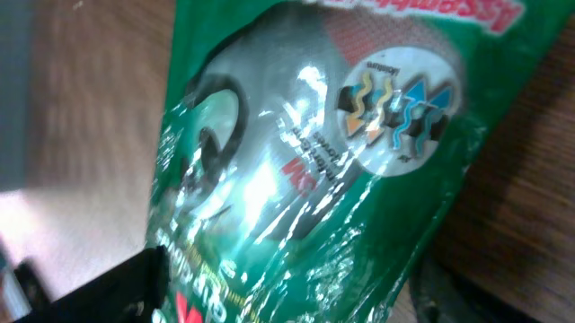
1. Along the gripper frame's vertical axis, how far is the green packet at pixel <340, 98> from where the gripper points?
Move the gripper 5.3 cm up.
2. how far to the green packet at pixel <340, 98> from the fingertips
5.6 cm from the fingertips.
